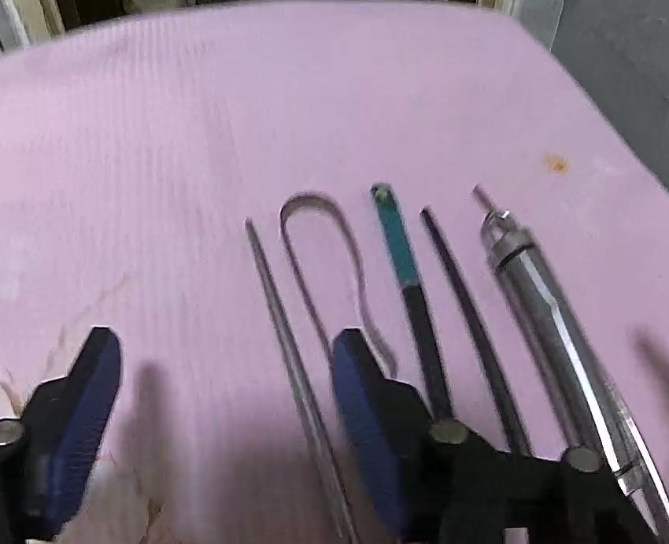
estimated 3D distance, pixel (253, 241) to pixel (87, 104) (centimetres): 11
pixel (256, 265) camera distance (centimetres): 17
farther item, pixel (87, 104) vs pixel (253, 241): pixel (87, 104)
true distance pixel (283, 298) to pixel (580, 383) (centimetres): 11
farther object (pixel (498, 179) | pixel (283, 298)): pixel (498, 179)
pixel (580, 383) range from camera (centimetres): 15
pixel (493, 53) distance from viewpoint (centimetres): 26
